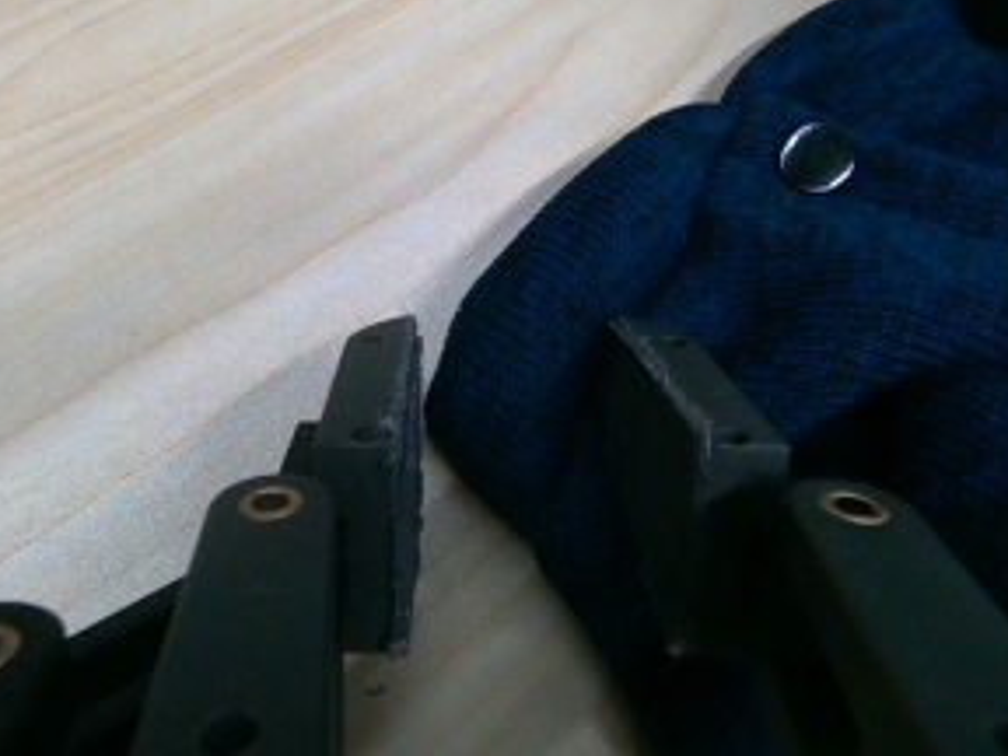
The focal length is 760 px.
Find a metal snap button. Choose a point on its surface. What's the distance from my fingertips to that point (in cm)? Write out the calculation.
Where the fingertips would meet: at (512, 386), depth ≈ 11.4 cm
Metal snap button: at (813, 155), depth ≈ 11.5 cm
Forward = object depth − fingertip depth = 11.5 − 11.4 = 0.1 cm
Right of the fingertips ≈ 4.6 cm
Down from the fingertips ≈ -3.5 cm
Straight-line distance = √(forward² + right² + down²) = √(0.1² + 4.6² + (-3.5)²) = 5.8 cm
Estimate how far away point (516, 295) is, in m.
0.10
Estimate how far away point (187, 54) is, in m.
0.14
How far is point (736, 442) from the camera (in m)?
0.07
